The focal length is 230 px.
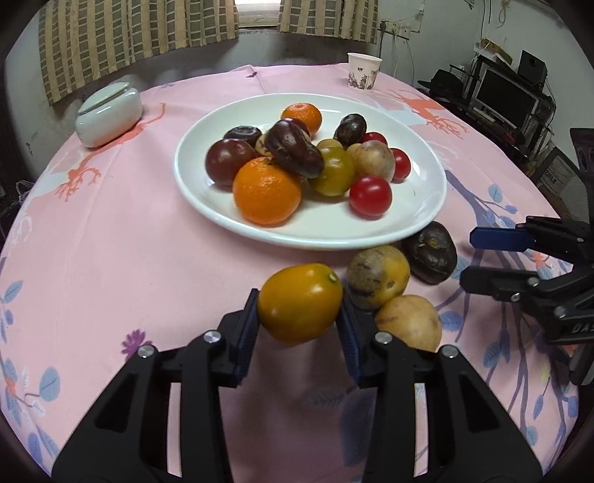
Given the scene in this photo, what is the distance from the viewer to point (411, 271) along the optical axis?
15.1cm

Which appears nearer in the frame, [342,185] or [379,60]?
[342,185]

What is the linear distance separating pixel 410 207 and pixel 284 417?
0.180 metres

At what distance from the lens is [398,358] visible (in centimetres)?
6.4

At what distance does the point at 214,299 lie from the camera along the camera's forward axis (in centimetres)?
13.2

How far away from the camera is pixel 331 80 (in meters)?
0.421

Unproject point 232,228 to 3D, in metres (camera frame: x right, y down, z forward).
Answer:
(-0.036, -0.004, 0.124)

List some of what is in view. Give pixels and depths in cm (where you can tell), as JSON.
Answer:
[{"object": "orange-yellow fruit", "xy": [300, 307], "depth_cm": 9.1}, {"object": "white plate", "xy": [308, 242], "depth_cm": 11.9}, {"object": "dark wrinkled fruit", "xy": [431, 253], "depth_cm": 13.7}, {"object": "pink printed cloth", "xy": [111, 242], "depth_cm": 14.8}, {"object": "white lidded ceramic box", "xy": [110, 113]}, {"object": "paper cup", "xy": [364, 71], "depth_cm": 35.5}]

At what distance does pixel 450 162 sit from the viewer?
254 mm

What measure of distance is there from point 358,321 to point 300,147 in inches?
3.87

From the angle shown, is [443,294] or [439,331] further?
[443,294]

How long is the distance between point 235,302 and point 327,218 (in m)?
0.089

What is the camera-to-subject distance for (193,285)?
0.446 ft

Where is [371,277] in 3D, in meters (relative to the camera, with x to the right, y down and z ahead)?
(0.039, 0.022, 0.114)

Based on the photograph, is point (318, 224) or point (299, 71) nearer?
point (318, 224)

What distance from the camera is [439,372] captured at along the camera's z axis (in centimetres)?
5.7

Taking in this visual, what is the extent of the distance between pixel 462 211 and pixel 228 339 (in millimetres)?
244

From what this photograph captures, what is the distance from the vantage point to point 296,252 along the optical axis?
157 mm
